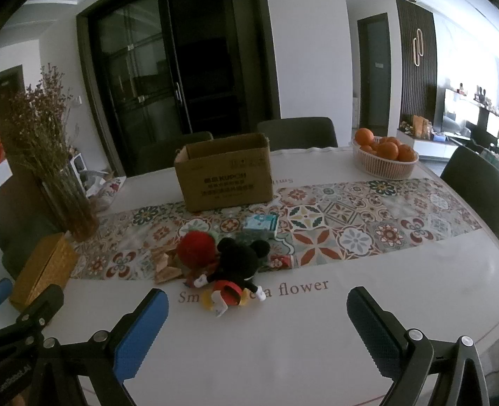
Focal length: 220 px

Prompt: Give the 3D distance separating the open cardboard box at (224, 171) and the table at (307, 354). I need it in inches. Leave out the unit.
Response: 17

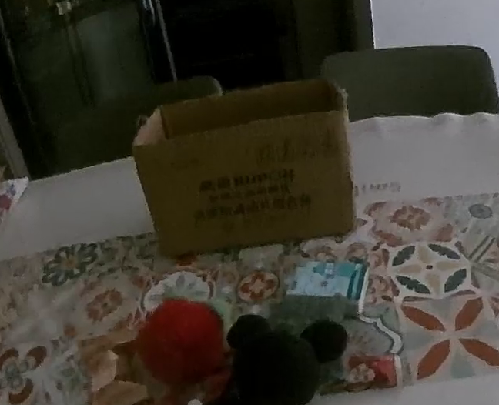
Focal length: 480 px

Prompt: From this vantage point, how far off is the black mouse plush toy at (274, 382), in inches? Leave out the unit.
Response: 12

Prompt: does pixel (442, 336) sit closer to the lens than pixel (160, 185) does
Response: yes

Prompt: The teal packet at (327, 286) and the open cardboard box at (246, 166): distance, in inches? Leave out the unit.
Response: 6

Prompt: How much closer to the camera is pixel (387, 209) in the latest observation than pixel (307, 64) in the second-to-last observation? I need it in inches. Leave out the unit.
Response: 29

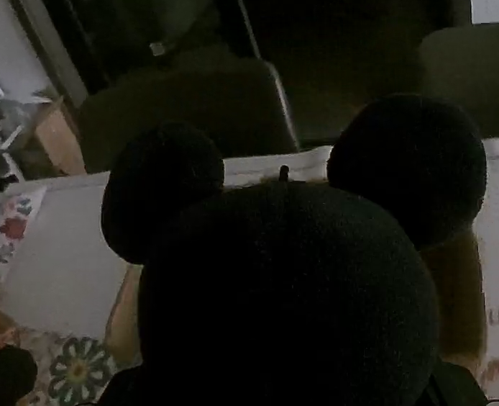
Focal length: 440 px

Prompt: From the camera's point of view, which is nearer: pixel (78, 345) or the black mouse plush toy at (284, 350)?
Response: black mouse plush toy at (284, 350)

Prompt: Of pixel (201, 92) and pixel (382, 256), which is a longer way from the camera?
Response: pixel (201, 92)

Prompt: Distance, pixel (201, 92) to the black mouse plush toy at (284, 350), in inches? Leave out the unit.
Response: 23

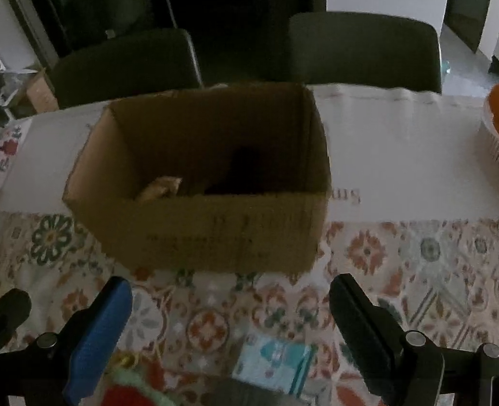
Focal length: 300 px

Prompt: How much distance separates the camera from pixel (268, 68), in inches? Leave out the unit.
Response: 61

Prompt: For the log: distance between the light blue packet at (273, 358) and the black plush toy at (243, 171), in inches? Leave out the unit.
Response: 9

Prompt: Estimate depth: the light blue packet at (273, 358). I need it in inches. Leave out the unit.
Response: 10

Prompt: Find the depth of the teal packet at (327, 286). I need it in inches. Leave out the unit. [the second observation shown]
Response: 17

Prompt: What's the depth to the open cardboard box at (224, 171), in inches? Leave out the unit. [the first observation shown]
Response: 20

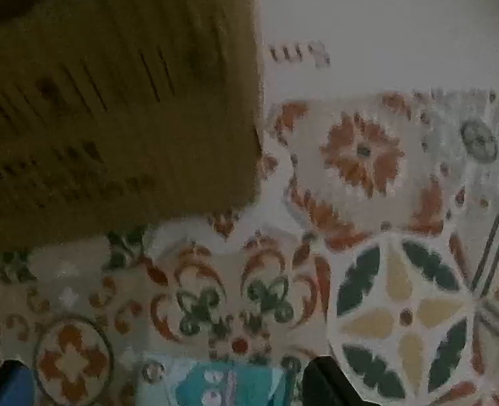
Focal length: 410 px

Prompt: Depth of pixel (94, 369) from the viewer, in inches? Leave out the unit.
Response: 8

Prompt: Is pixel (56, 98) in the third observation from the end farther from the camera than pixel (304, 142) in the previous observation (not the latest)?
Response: yes

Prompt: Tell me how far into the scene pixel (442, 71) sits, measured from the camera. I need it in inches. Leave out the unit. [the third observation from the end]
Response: 21

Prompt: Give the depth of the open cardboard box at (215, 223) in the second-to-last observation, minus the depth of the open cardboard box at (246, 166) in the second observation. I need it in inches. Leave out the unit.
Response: -11

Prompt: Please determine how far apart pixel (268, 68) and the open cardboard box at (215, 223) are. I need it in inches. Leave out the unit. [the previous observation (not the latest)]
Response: 60

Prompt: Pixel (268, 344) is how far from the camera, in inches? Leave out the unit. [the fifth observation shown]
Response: 8

